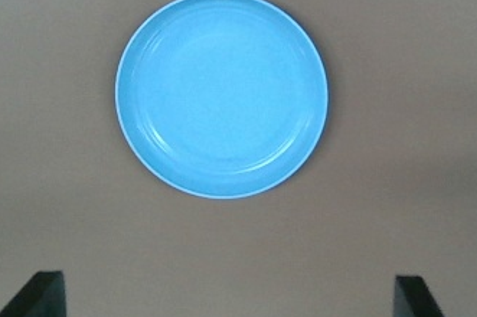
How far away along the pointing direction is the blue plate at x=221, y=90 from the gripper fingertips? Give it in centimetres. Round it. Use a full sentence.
The blue plate at x=221, y=90 lies ahead of the gripper tips, along the gripper axis, by 38cm.
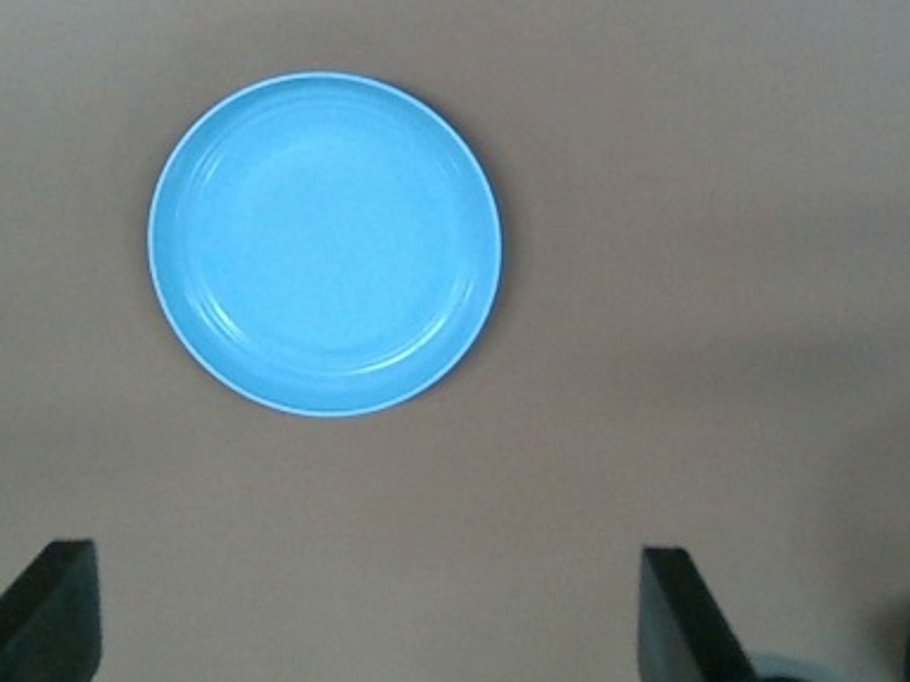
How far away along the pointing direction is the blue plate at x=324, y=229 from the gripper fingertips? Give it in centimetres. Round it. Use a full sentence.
The blue plate at x=324, y=229 lies ahead of the gripper tips, along the gripper axis, by 38cm.
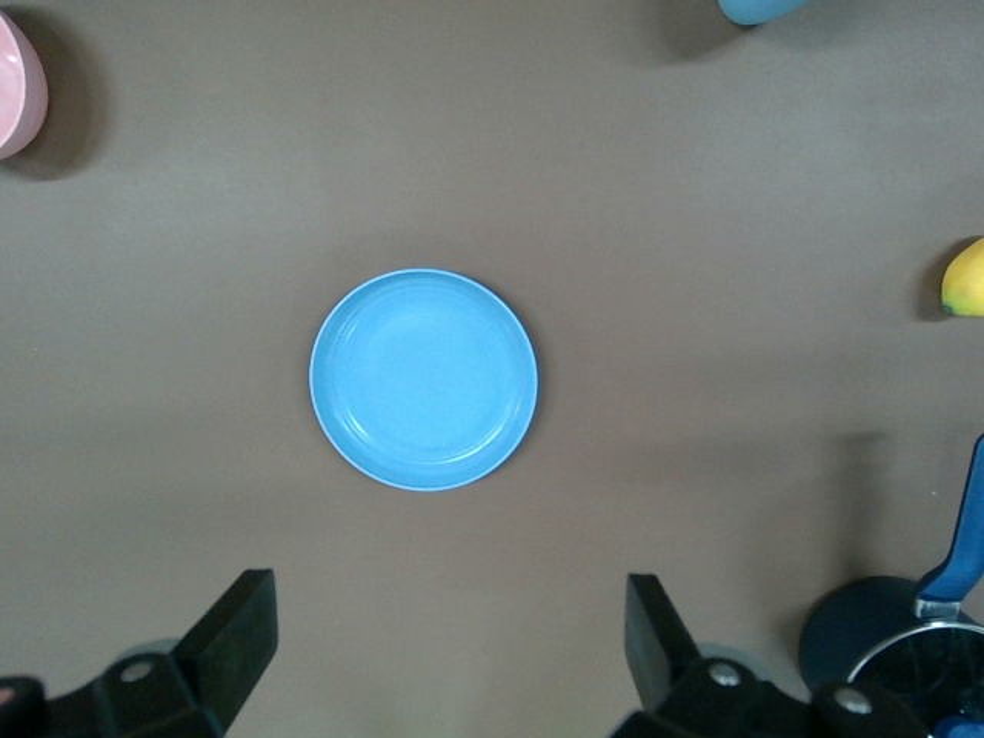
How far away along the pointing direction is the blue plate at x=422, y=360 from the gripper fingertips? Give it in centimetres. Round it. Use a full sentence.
The blue plate at x=422, y=360 lies ahead of the gripper tips, along the gripper axis, by 38cm.
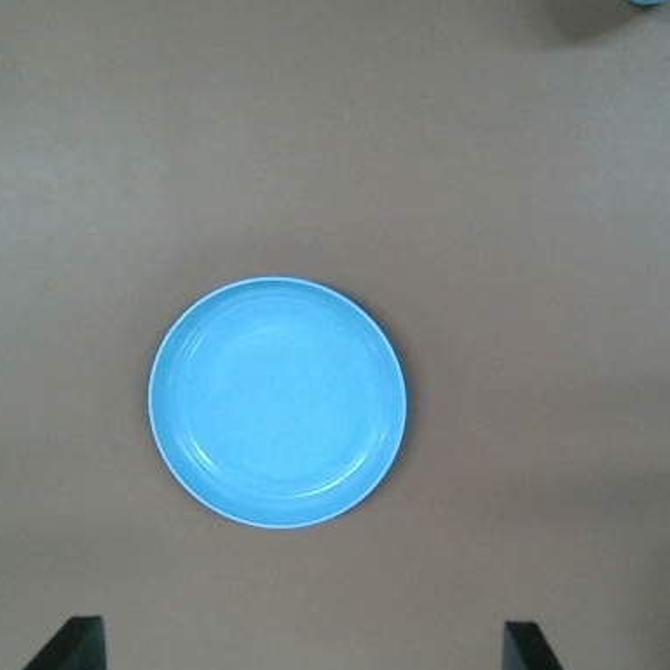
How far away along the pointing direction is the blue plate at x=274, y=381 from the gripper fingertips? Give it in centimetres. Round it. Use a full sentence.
The blue plate at x=274, y=381 lies ahead of the gripper tips, along the gripper axis, by 38cm.
